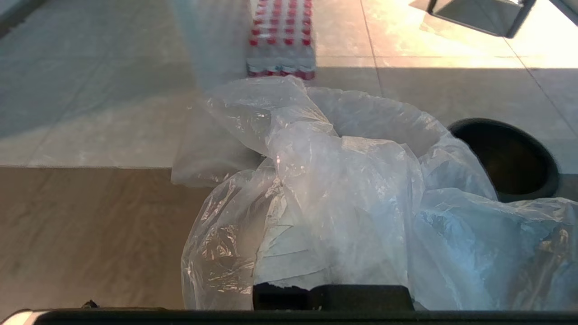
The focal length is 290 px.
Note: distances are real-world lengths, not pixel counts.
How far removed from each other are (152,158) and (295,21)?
0.697 metres

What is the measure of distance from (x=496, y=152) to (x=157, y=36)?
147.1 cm

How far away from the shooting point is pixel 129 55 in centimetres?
131.6

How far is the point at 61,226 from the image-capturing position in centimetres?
80.7

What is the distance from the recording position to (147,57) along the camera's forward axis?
1.303 metres

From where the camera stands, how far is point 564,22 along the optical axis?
4.690ft

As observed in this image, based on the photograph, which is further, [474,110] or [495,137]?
[474,110]

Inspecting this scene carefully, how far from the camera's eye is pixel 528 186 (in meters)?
0.560

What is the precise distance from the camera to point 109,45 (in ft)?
4.484

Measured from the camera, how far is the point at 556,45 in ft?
4.285

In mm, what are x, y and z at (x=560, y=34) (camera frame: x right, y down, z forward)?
(1280, -614, 1359)

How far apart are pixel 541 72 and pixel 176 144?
4.829ft

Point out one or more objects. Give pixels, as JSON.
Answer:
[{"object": "trash bag", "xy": [343, 194]}]

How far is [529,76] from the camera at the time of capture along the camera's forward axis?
3.835ft

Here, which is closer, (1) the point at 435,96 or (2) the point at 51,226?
(2) the point at 51,226

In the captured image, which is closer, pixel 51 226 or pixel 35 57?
pixel 51 226

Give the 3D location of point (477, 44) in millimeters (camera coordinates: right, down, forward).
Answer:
(860, -548, 1312)

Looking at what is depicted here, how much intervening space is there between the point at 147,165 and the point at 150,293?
1.319 ft
